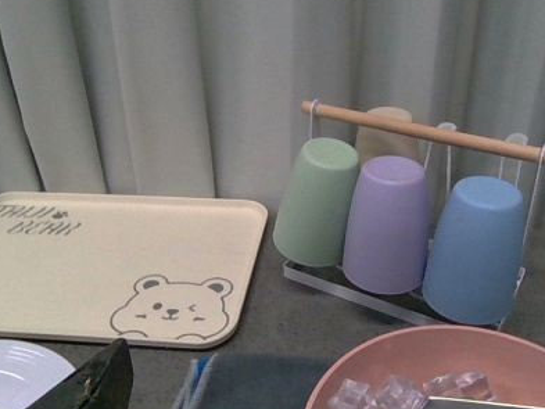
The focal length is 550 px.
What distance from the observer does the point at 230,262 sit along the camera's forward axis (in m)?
0.620

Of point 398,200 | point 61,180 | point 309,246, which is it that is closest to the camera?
point 398,200

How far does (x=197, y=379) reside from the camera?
44.7cm

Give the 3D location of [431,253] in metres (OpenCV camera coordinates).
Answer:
(0.135, 0.041, 0.460)

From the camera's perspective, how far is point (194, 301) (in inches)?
22.16

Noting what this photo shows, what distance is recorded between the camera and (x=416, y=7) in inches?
23.05

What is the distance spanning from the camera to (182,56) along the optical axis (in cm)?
63.1

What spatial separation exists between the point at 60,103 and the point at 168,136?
132 millimetres

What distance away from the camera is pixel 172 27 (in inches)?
24.13

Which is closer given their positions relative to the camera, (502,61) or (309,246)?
(309,246)

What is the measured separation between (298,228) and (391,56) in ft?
0.810

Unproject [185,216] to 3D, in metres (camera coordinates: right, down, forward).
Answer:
(-0.111, 0.016, 0.713)

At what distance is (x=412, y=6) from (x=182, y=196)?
0.366 metres

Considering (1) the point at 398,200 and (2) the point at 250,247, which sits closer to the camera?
(1) the point at 398,200

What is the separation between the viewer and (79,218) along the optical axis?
0.717m

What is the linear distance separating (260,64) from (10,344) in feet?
1.248

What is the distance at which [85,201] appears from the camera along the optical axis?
0.748m

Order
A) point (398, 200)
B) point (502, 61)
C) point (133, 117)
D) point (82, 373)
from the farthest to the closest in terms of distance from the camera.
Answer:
point (133, 117) → point (502, 61) → point (398, 200) → point (82, 373)

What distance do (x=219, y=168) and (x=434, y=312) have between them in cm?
34.2

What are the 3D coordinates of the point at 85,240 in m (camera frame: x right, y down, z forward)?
(-0.223, 0.044, 0.671)

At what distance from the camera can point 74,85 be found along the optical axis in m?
0.676

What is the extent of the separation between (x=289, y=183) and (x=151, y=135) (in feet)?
0.793
